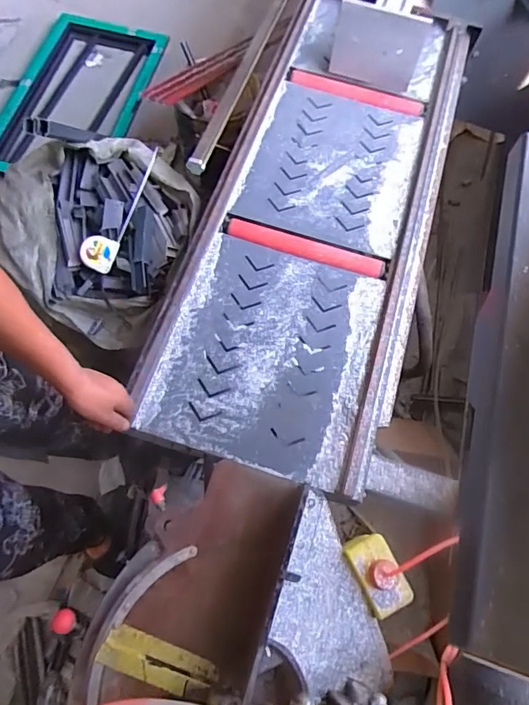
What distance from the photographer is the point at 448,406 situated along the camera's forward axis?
1.489m

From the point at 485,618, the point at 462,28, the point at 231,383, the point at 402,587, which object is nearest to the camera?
the point at 485,618

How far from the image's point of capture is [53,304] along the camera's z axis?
92.2 cm

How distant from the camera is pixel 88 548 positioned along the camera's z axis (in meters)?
1.230

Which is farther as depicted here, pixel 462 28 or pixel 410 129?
pixel 462 28

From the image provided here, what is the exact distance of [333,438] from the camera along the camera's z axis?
2.489ft

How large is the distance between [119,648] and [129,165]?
0.902 metres

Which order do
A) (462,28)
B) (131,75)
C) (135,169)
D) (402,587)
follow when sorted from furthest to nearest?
(131,75), (462,28), (135,169), (402,587)

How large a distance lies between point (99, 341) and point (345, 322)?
0.499 meters

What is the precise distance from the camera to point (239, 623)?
0.648m

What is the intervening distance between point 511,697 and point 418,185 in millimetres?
846

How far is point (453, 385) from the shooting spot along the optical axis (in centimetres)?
155.4

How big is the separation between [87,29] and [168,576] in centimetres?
235.4

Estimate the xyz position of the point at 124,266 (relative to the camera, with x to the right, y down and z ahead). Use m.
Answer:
(-0.286, -0.174, 0.957)

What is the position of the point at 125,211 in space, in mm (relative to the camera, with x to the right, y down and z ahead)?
(-285, -289, 964)

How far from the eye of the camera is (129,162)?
1.023 m

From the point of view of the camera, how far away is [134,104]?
6.921 feet

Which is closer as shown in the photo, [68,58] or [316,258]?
[316,258]

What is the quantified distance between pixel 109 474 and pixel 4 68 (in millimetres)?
1871

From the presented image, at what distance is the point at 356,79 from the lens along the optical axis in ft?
3.516

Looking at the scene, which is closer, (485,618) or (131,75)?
(485,618)

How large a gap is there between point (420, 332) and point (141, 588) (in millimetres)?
888

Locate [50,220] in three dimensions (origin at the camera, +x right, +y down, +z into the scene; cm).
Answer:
(-43.8, -27.0, 96.4)
